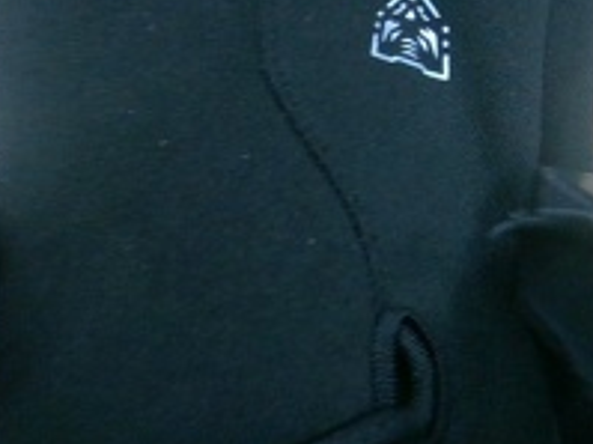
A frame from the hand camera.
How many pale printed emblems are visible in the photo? One pale printed emblem is visible.
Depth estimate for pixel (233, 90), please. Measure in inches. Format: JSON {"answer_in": 3.9}
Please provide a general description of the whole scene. The photo is a close, somewhat blurry view of dark cloth, with a curved seam running down towards a folded, ribbed-looking loop near the bottom. A white or pale angular design is printed near the top, to the right of centre. More dark, loosely folded material is visible at the right side.
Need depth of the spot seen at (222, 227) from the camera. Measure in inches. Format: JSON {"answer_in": 3.8}
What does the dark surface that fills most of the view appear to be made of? It appears to be made of fabric.
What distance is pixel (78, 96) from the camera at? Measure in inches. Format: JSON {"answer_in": 3.7}
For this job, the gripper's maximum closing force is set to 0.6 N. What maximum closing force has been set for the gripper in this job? The maximum closing force has been set to 0.6 N.
